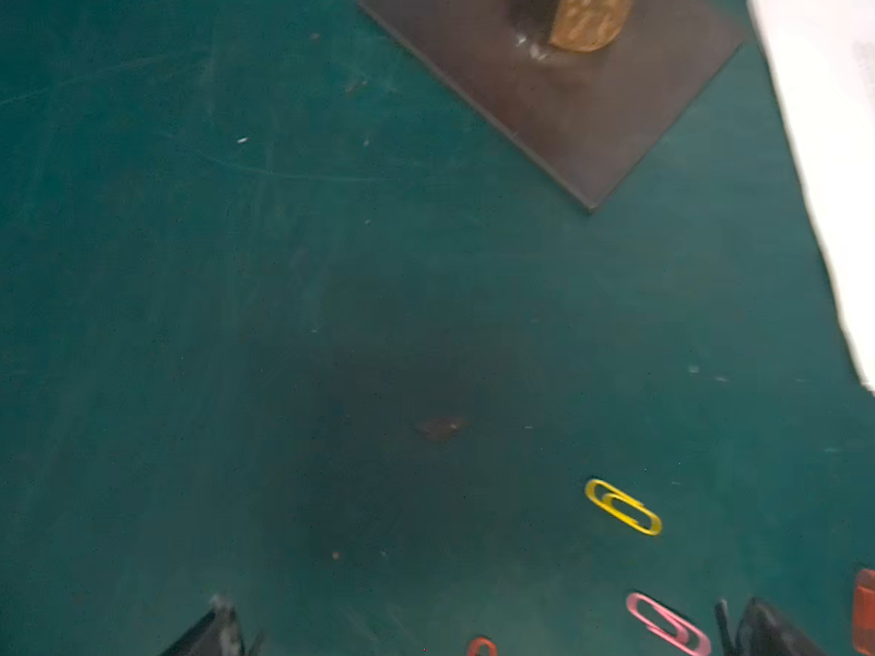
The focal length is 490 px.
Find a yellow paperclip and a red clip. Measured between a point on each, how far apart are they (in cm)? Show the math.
Yellow paperclip: pixel (603, 503), depth ≈ 17.8 cm
Red clip: pixel (868, 598), depth ≈ 18.2 cm
Gap across the image ≈ 10.5 cm
Depth gap = 18.2 − 17.8 = 0.4 cm
Total distance = √(gap across the image² + depth gap²) = √(10.5² + 0.4²) = 10.5 cm
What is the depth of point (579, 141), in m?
0.22
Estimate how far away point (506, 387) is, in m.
0.18
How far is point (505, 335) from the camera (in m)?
0.19
